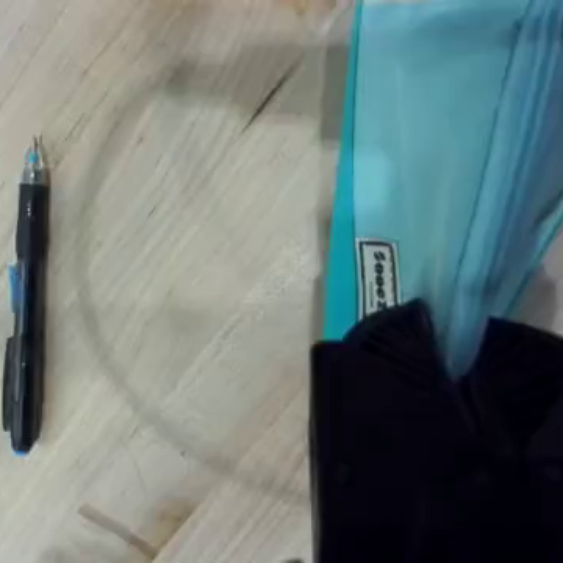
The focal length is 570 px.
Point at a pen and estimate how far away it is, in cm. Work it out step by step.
Pixel: (25, 344)
Edge pixels: (19, 454), (36, 137)
Span in pixels = √((36 − 19)² + (454 − 137)²) = 317 px
Actual span ≈ 14.8 cm
Distance = focal length × actual span / span in pixels = 570 × 14.8 / 317 = 26.6 cm
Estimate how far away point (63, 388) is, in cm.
27.5
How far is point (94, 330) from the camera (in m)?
0.27
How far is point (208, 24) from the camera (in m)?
0.24
